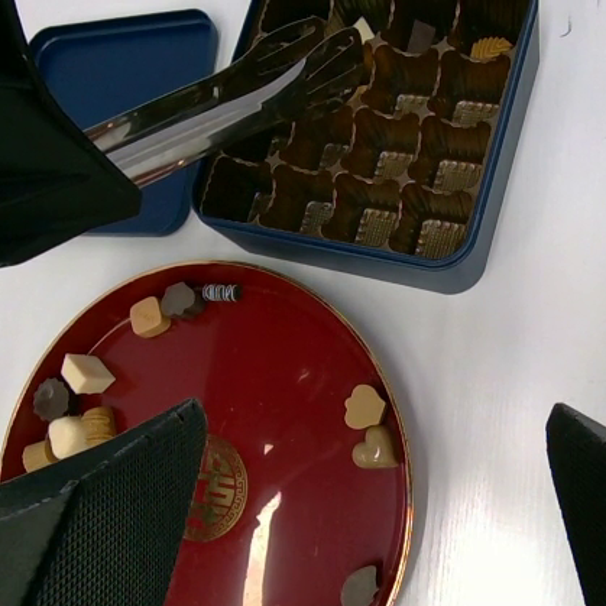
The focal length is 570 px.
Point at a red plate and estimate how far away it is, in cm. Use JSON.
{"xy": [274, 362], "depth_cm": 38.0}
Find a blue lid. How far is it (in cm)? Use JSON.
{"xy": [110, 65], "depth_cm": 47.2}
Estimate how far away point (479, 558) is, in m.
0.33
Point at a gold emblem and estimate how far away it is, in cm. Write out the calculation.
Position in the image: (219, 499)
Edge pixels: (209, 540), (232, 445)
Span in pixels = sqrt((232 - 209)^2 + (540 - 445)^2) = 98 px
Real span ≈ 6.3 cm
Distance = focal length * real span / span in pixels = 570 * 6.3 / 98 = 36.6 cm
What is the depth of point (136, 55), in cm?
46.7
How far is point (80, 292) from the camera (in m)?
0.44
